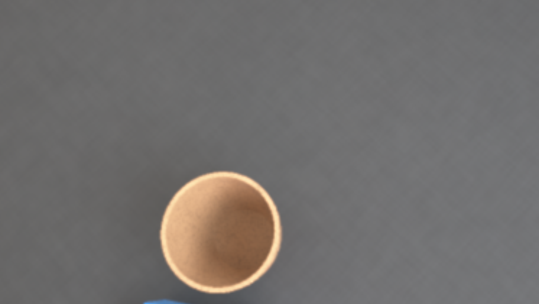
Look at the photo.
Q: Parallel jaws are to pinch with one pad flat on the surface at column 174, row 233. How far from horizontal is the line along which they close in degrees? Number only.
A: 5
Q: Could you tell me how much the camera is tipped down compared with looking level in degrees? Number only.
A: 75
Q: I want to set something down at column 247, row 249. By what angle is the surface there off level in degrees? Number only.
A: 0
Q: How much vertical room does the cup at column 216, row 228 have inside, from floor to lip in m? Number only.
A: 0.067
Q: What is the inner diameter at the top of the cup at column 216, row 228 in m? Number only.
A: 0.057
